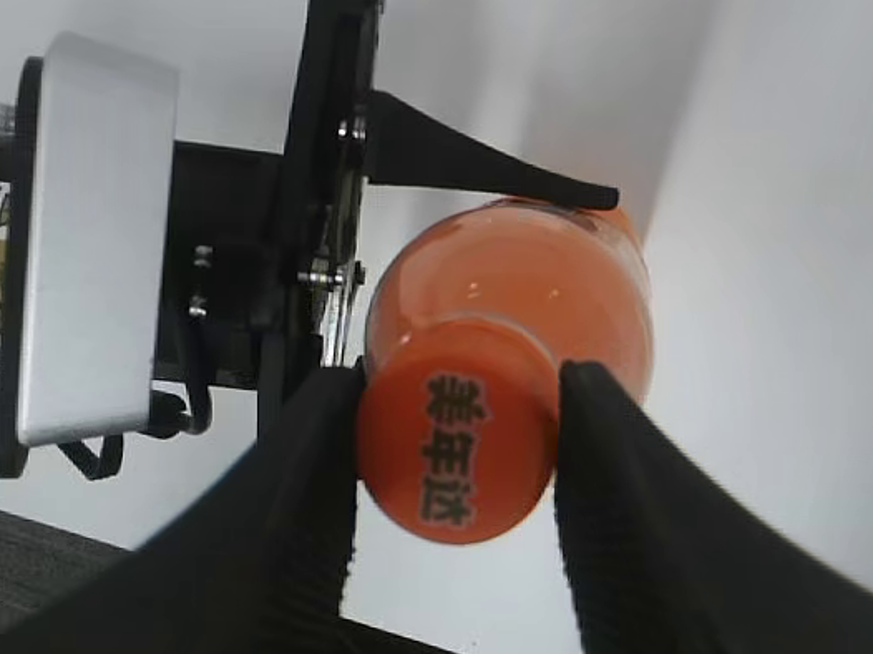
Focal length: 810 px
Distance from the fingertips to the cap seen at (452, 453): 0.6 centimeters.
